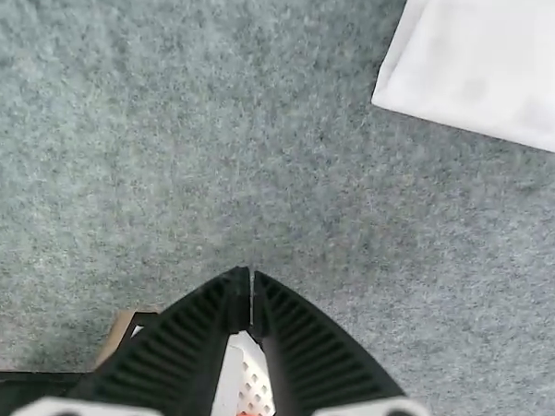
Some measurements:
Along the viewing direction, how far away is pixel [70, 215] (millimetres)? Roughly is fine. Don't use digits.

two hundred nineteen millimetres

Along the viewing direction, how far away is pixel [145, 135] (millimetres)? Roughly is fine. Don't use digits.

one hundred ninety-eight millimetres

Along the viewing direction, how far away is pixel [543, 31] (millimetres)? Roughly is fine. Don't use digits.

one hundred seventy-two millimetres

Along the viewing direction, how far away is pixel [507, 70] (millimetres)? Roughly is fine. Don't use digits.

one hundred seventy-nine millimetres

